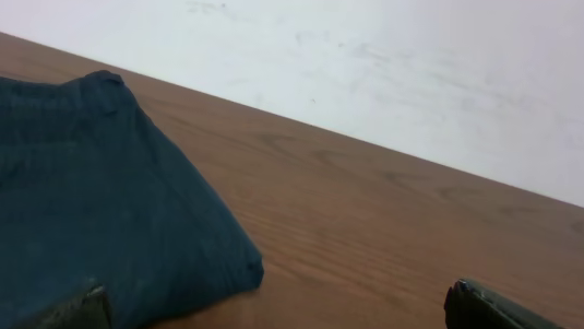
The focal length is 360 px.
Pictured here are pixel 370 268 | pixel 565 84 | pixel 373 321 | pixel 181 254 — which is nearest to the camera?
pixel 181 254

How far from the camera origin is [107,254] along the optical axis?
22.7 cm

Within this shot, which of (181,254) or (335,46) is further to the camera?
(335,46)

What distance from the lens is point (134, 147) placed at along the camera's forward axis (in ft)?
1.024

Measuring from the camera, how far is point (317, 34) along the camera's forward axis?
0.558m

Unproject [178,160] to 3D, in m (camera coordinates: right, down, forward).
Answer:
(-0.101, -0.004, 0.312)

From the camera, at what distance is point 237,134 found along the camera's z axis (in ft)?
1.706

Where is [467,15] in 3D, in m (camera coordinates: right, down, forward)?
(0.256, -0.217, 0.529)

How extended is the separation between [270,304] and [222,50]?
430mm

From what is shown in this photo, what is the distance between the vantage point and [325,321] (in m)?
0.291

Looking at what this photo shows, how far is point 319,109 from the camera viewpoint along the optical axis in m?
0.615

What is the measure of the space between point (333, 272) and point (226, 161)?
0.198 m

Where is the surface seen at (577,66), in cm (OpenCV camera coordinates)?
(43.1, -14.8, 54.9)

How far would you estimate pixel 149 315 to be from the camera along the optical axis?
226 mm

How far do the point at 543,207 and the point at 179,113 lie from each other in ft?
2.055

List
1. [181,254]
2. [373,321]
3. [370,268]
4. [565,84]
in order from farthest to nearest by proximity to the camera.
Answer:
[565,84]
[370,268]
[373,321]
[181,254]

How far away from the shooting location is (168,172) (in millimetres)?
298

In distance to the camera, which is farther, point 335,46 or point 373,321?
point 335,46

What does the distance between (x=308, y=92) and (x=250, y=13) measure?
0.153m

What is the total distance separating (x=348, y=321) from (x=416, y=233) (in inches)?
7.24

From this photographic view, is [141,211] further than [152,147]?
No

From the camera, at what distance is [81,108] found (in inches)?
12.77

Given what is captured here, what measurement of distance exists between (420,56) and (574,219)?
392mm
